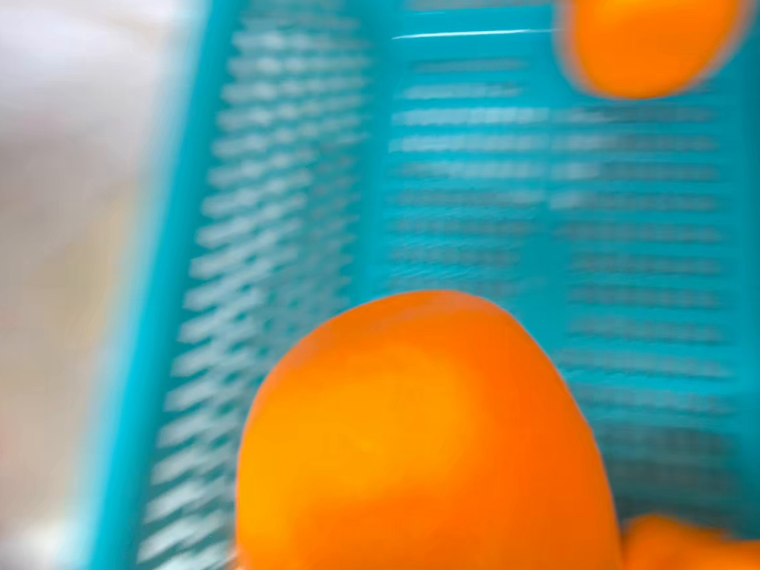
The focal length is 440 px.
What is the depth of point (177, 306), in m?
0.140
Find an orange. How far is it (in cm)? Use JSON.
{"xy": [426, 525], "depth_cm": 5.8}
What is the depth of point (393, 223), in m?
0.243
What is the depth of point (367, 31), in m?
0.236
